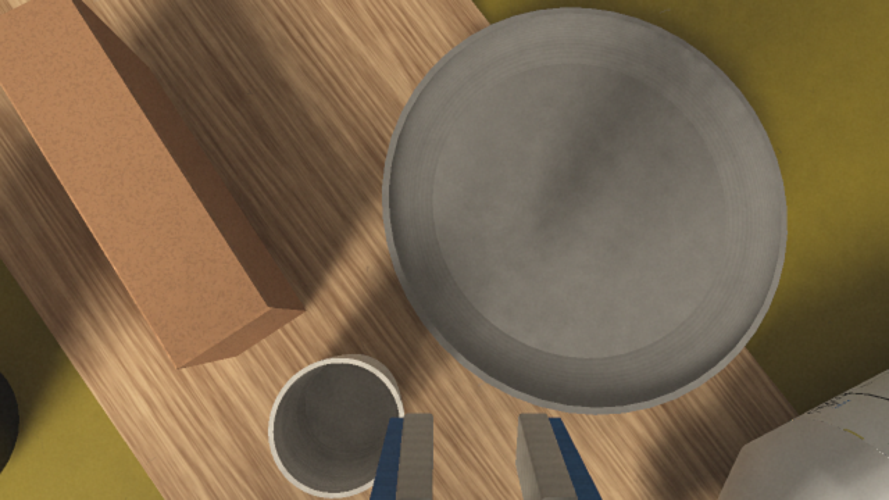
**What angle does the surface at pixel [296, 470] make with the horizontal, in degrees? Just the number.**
88

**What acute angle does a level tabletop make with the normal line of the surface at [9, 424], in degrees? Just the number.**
8

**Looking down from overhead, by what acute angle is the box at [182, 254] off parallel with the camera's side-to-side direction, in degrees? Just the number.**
56

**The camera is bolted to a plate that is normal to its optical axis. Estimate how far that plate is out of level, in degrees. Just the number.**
10

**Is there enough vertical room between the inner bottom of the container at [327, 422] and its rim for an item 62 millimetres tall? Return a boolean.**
False

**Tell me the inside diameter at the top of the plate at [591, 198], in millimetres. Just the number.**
155

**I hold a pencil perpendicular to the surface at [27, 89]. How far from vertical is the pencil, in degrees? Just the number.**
0

